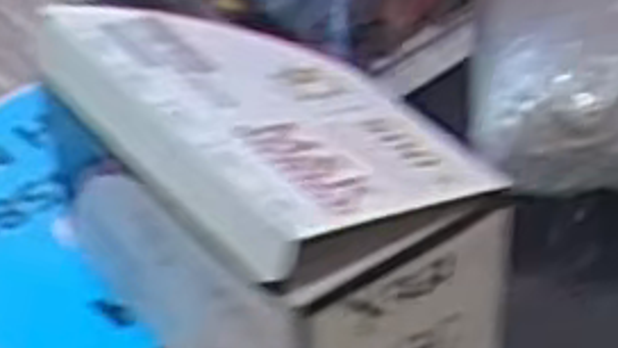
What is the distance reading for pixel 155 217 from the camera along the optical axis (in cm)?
50.2

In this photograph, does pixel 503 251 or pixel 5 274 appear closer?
pixel 503 251

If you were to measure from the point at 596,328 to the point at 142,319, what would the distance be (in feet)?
0.692

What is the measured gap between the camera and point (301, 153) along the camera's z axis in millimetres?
481

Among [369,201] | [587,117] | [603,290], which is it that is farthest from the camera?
[603,290]

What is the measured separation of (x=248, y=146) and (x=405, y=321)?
80mm

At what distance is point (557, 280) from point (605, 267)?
2.3cm

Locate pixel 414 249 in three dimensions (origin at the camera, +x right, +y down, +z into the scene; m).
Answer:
(0.035, 0.025, 0.465)

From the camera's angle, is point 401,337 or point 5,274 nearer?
point 401,337

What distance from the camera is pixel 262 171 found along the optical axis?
465mm

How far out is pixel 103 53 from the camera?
1.713ft

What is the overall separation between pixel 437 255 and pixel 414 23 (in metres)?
0.245

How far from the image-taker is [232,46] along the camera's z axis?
1.787 ft

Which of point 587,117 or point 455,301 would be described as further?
point 587,117

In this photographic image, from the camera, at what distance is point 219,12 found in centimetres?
56.6

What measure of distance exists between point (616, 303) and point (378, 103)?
184 millimetres

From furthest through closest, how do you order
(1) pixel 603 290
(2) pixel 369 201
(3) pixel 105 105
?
(1) pixel 603 290, (3) pixel 105 105, (2) pixel 369 201

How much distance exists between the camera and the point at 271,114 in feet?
1.645

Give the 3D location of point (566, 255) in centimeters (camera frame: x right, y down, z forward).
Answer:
(11.3, 3.6, 61.9)

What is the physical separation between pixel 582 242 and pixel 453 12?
5.91 inches

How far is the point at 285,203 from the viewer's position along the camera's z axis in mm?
450

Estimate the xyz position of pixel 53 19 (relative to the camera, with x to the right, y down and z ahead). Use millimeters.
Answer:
(-97, -59, 540)

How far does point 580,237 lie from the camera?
61.5 cm
